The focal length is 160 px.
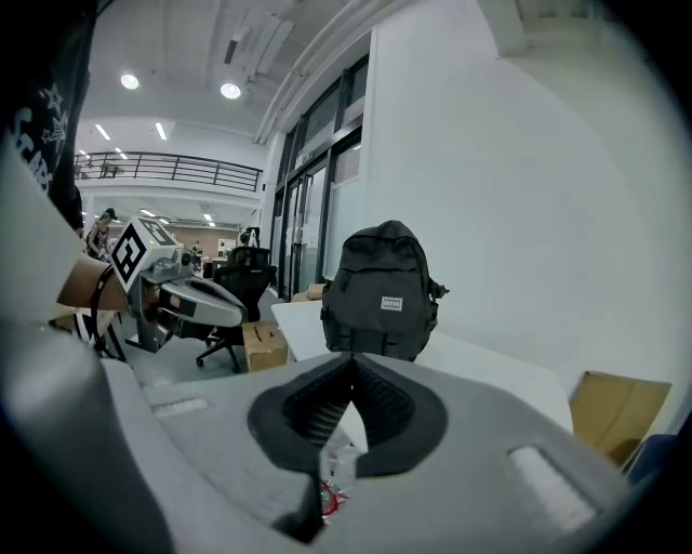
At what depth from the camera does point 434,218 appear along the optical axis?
31.64 inches

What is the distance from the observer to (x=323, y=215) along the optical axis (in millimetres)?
2130

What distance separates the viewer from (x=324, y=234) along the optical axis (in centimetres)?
216.8

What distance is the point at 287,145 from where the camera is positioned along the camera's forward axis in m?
3.72

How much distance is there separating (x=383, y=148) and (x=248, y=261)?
4.195 ft

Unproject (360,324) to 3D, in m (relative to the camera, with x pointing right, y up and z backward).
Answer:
(0.031, -0.122, -0.388)

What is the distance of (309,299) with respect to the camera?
1.20 meters

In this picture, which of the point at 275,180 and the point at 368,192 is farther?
the point at 275,180

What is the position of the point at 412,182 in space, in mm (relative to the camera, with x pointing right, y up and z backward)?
(396, 564, -890)

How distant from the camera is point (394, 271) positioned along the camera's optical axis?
0.42 metres

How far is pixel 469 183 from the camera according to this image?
0.64 meters

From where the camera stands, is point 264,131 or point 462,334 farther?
point 264,131

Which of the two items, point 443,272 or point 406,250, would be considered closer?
point 406,250

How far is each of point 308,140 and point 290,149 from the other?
0.93 m

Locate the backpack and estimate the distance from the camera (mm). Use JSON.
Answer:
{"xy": [382, 292], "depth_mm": 401}

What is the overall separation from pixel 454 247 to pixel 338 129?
2.46 m

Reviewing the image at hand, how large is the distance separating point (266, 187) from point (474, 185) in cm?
463.4

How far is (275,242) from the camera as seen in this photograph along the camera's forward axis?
3.89 metres
